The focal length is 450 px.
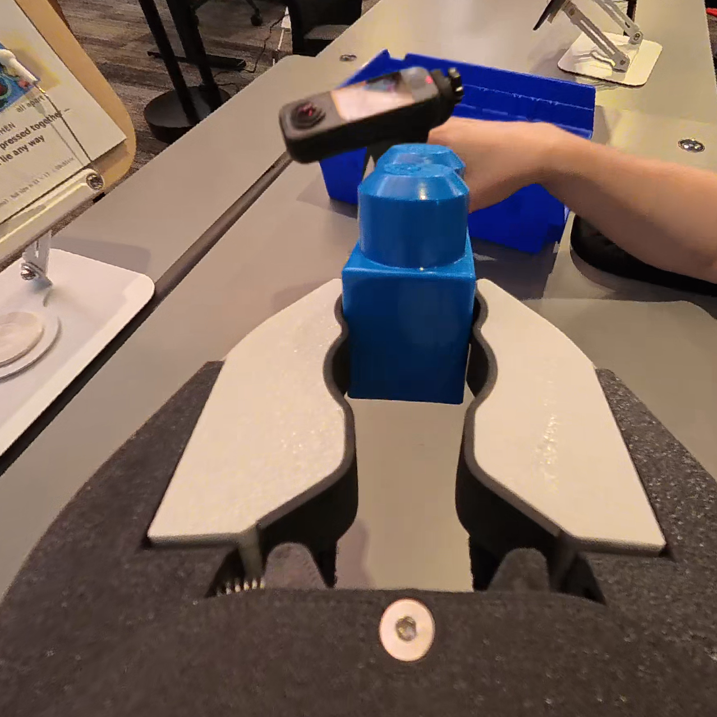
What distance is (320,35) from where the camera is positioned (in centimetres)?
107.4

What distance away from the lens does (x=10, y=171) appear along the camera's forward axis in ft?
1.093

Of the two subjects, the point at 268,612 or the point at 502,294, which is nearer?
the point at 268,612

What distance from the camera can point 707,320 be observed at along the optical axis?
407 millimetres

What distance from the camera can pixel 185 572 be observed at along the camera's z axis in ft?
0.211

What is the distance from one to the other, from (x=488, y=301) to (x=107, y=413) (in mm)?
387

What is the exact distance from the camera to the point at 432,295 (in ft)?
0.336

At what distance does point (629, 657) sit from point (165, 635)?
49 mm

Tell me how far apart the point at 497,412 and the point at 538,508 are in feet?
0.065

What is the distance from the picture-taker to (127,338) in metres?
0.460

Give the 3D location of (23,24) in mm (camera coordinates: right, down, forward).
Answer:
(-234, -239, 330)

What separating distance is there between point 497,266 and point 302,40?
1.101 meters

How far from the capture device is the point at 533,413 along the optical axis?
81 mm

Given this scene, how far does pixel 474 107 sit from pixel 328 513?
0.625 m

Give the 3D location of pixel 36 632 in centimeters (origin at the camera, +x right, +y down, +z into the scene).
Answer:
(-3.6, 3.1, 6.0)

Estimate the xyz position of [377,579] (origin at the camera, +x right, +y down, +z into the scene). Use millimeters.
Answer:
(17, 145, 321)

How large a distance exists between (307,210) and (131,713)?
0.541 m

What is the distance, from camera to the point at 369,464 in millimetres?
365

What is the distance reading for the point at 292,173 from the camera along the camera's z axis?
589 mm
